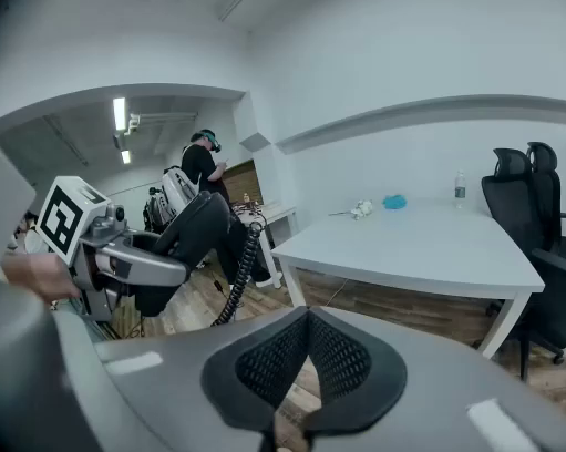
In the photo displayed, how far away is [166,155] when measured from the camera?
4751mm

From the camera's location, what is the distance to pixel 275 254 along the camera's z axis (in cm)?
78.1

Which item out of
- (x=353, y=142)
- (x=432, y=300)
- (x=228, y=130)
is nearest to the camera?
(x=432, y=300)

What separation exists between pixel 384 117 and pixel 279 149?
3.858 ft

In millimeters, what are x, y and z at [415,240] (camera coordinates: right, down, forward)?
(506, 58, 520)

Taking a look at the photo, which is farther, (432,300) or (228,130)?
(228,130)

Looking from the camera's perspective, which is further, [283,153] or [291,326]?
[283,153]

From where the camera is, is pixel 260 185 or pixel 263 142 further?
pixel 260 185

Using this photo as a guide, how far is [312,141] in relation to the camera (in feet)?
5.274

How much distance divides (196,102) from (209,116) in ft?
2.098

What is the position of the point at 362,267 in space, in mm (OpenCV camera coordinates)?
(253, 135, 489)

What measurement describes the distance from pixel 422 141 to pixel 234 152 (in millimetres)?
2522

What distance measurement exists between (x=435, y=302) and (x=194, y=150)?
238.5cm

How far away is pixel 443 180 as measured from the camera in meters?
0.895

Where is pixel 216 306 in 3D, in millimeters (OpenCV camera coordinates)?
(-708, 824, 1629)

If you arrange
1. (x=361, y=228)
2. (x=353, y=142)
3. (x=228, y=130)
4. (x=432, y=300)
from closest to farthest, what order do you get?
(x=361, y=228) → (x=432, y=300) → (x=353, y=142) → (x=228, y=130)

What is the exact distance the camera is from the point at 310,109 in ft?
4.503

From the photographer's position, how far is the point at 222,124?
8.449 ft

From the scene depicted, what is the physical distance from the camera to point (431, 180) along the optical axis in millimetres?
962

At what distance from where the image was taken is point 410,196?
1117mm

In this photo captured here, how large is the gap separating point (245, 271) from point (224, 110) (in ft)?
10.134

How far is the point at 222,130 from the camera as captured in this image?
8.621 ft

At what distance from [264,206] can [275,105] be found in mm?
1159
